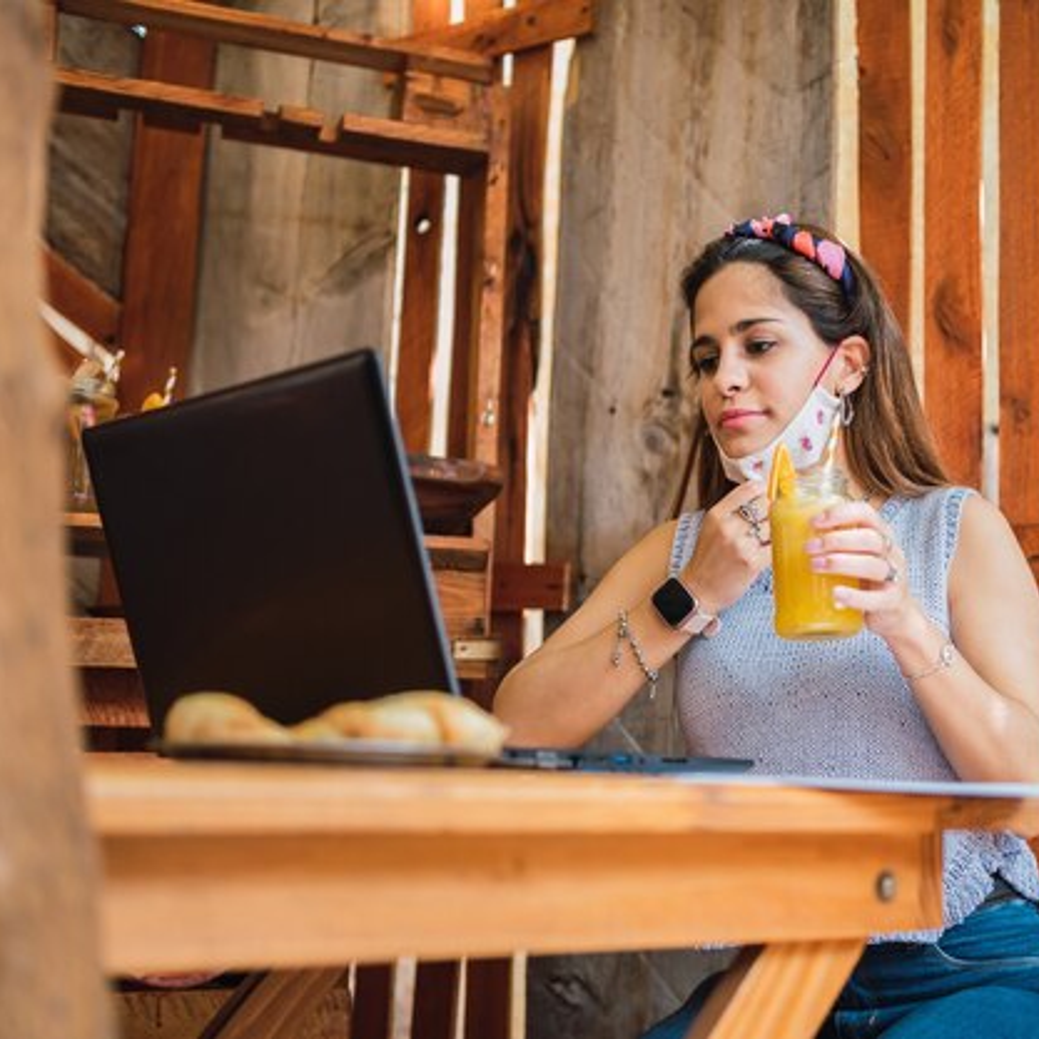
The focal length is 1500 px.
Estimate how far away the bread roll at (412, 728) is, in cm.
93.0
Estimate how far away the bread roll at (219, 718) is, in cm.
91.5
